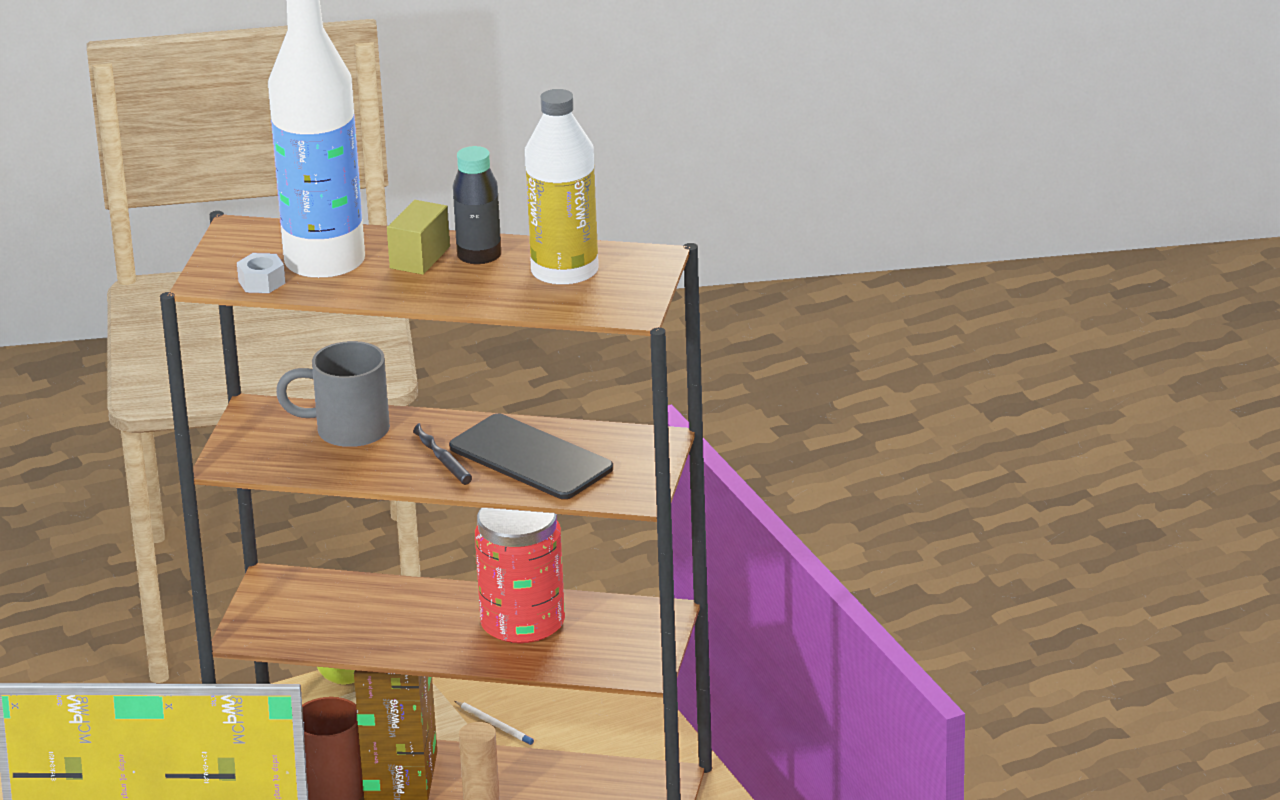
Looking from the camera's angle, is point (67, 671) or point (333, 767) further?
point (67, 671)

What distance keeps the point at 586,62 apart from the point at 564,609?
107.73 inches

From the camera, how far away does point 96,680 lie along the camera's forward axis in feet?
19.006

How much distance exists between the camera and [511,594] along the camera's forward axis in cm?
381.5

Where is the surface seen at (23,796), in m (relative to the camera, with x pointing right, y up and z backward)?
(-0.609, -0.392, -3.884)

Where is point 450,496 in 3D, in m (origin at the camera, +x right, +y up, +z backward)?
(-0.179, -0.091, -3.710)

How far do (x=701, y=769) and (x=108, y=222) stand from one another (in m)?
2.800

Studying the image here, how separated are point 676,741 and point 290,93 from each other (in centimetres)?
73.6

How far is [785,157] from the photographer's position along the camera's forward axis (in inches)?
261.30

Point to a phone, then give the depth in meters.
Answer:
(531, 456), 3.751 meters

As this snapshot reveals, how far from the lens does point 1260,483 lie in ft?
20.186

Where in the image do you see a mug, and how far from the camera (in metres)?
(332, 749), 3.928 metres

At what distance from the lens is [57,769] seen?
3.870 meters

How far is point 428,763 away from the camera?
3.968 metres

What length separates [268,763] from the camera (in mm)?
3855

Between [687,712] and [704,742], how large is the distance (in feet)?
1.285

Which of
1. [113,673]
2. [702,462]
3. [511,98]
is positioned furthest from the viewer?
[511,98]

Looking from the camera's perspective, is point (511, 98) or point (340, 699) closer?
point (340, 699)

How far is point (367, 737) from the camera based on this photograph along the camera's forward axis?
3.926 m
